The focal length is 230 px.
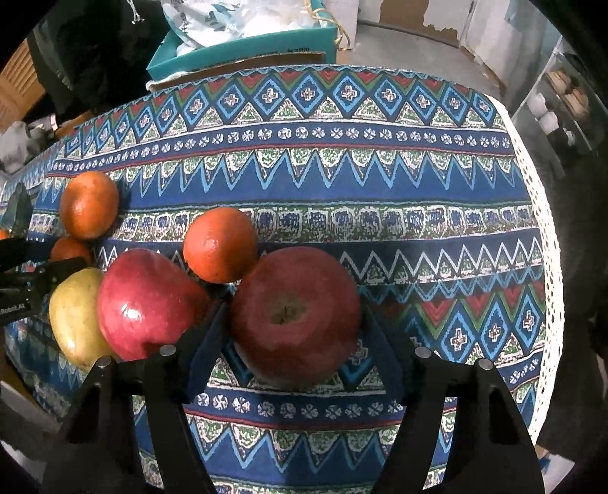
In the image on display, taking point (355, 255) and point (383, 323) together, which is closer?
point (383, 323)

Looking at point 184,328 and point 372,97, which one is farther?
point 372,97

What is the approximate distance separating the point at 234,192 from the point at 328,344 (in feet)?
0.424

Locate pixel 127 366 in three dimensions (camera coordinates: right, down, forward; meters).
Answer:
(-0.065, 0.047, 0.065)

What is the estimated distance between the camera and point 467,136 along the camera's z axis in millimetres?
151

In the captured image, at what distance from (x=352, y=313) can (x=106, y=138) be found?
1.031 feet

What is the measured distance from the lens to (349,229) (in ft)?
0.511

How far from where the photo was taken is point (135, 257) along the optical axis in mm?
101

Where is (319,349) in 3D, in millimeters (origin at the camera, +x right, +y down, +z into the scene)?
(10, 42, 89)

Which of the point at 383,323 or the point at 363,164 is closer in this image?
the point at 383,323

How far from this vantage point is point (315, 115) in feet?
0.570

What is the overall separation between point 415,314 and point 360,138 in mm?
138

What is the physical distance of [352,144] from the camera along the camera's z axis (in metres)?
0.169

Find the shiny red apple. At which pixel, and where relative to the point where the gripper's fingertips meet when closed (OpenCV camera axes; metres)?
[146, 304], offset (-0.068, -0.010, -0.040)

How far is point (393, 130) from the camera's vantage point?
0.167m

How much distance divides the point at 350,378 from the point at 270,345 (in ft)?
0.231

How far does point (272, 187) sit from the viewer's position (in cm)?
16.9

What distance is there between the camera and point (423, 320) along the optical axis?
0.428 feet

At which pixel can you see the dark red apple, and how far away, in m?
(295, 317), 0.092 m
